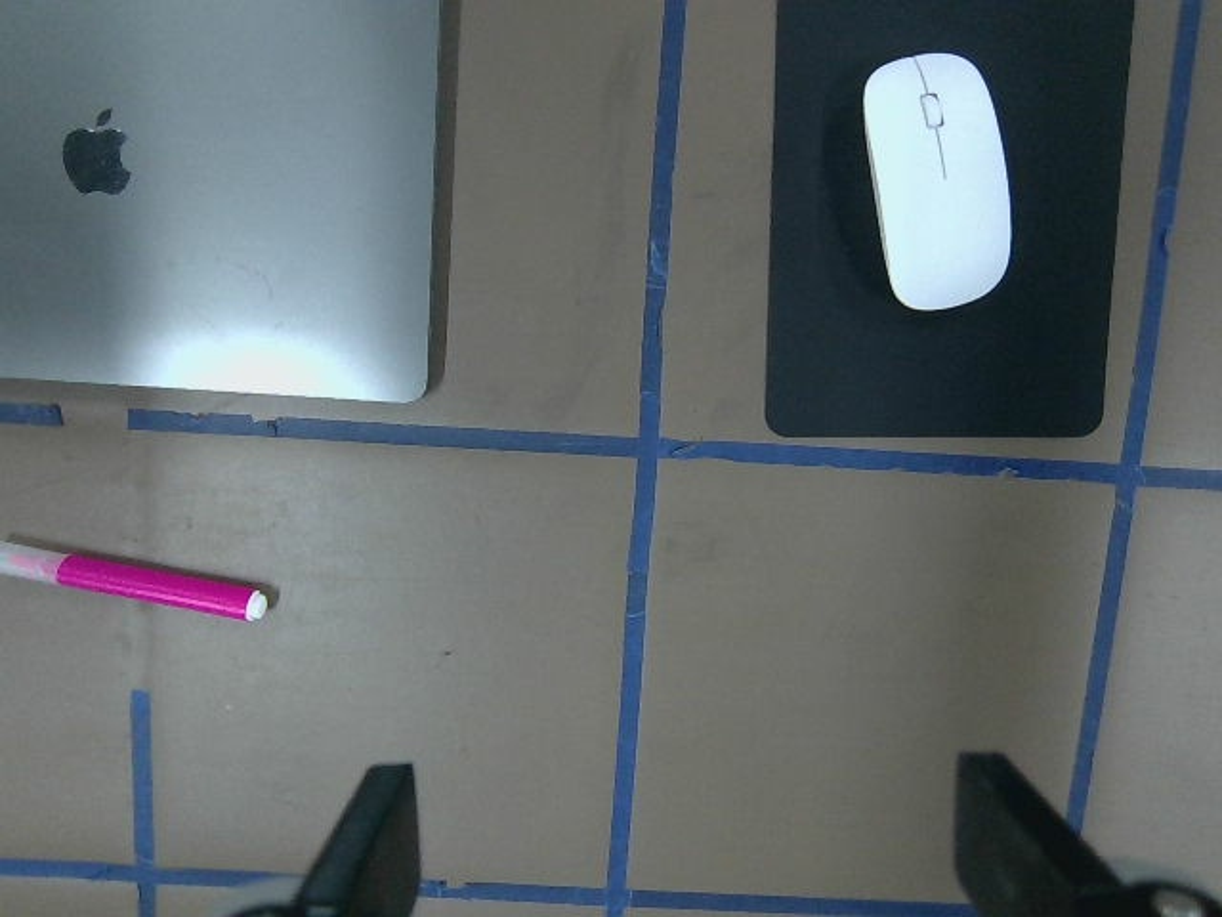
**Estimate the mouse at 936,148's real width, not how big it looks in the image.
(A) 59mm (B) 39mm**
A

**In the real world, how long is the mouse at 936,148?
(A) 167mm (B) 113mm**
B

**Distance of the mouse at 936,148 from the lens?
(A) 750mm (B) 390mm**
B

